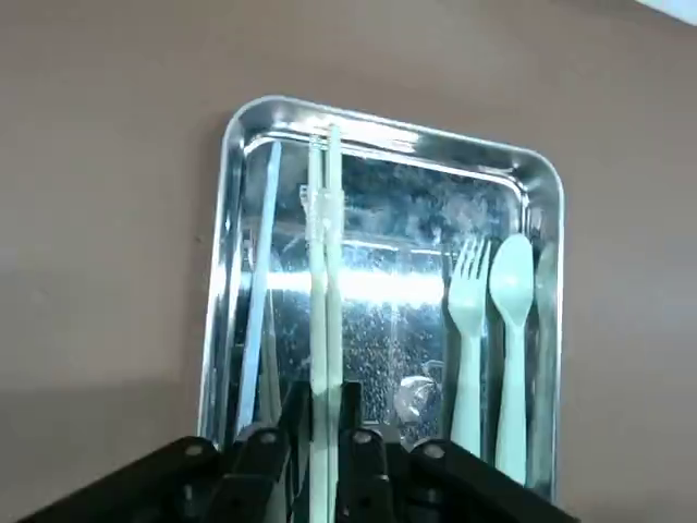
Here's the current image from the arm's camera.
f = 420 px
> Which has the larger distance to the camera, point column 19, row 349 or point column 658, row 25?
Point column 658, row 25.
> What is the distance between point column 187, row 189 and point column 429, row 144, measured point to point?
About 13.5 cm.
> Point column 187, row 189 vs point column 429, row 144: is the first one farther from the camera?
No.
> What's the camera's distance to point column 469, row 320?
About 25.6 cm.
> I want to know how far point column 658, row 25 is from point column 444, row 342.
About 31.3 cm.
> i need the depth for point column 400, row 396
About 23.9 cm.
